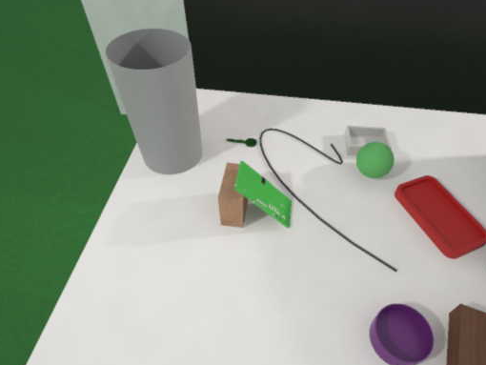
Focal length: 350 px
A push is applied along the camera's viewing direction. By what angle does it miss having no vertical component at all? 49°.
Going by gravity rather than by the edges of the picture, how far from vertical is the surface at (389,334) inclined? 90°.
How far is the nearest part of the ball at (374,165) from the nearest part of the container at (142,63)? 9.6 inches.
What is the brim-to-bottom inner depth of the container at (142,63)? 7.0 inches.
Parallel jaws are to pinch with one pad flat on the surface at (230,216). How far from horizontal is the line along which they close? 0°.
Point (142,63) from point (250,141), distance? 7.9 inches.
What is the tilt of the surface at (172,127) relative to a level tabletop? 89°.
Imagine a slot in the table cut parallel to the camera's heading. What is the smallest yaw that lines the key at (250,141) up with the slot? 78°.
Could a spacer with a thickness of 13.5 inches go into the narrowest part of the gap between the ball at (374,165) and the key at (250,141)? Nope.
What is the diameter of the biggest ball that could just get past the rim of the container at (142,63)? 3.9 inches.
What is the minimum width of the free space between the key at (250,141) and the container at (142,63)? 1.7 inches.
